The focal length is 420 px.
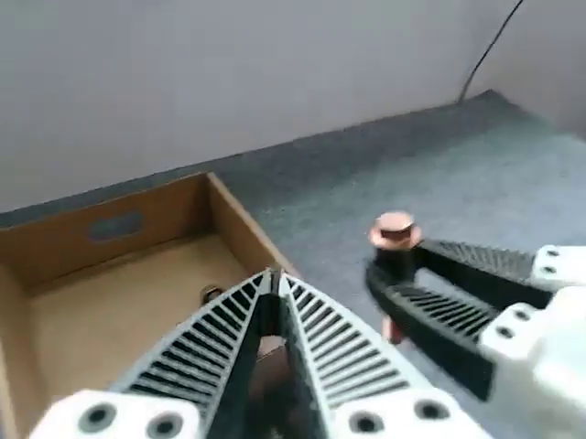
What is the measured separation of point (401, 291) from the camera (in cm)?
15.4

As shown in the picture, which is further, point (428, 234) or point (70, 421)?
point (428, 234)

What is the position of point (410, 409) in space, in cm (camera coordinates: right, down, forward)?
(2.1, 3.4, 7.2)

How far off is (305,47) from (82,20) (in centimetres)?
23.9

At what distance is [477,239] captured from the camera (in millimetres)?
413

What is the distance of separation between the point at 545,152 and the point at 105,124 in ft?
1.773

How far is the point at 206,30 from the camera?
16.32 inches

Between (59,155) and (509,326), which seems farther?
(59,155)

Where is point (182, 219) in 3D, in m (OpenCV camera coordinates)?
(-0.095, 0.005, 0.382)

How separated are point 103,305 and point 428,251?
24.3 centimetres

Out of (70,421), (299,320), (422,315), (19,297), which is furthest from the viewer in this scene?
(19,297)

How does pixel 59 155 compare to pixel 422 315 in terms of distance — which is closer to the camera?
pixel 422 315

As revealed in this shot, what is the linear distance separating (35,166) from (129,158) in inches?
3.57

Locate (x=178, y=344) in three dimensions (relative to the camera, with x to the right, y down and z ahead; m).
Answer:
(-0.024, 0.029, 0.094)

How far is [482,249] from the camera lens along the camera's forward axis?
172mm

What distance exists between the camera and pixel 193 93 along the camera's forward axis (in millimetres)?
453

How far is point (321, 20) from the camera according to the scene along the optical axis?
0.473 m

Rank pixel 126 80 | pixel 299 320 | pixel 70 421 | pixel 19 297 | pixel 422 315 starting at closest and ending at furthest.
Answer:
pixel 70 421 → pixel 299 320 → pixel 422 315 → pixel 19 297 → pixel 126 80

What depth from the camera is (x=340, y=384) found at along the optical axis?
8.4 centimetres

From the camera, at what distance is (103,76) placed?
15.39 inches

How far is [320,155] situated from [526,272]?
0.353m

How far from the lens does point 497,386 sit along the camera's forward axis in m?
0.125

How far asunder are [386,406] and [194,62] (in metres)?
0.420
